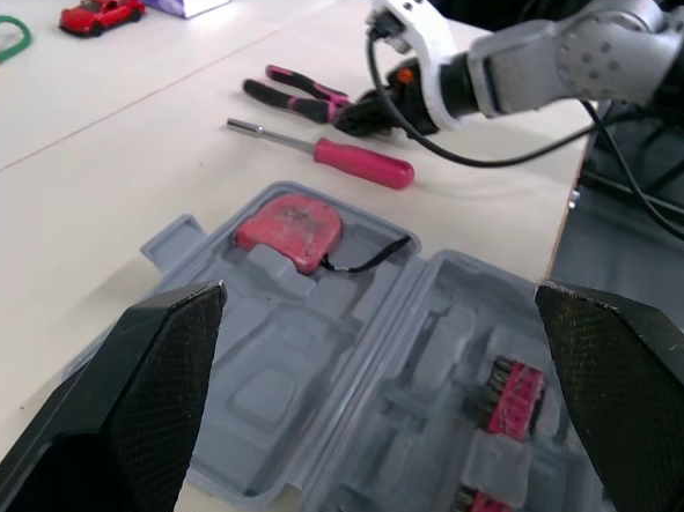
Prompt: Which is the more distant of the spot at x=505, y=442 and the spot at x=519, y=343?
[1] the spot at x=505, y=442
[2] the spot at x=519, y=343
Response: 2

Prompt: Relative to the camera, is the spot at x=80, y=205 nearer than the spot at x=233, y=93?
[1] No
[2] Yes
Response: 2

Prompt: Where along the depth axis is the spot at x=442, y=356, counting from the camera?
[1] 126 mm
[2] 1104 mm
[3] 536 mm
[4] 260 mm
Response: 4

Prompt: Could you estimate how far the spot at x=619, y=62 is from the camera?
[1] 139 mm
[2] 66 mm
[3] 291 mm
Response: 3

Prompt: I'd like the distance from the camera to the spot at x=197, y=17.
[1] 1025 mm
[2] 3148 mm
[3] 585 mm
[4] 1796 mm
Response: 3

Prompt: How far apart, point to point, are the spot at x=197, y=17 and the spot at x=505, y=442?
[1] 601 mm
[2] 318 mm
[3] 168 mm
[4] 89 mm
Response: 1

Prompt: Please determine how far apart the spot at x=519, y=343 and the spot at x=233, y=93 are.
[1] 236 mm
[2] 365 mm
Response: 2

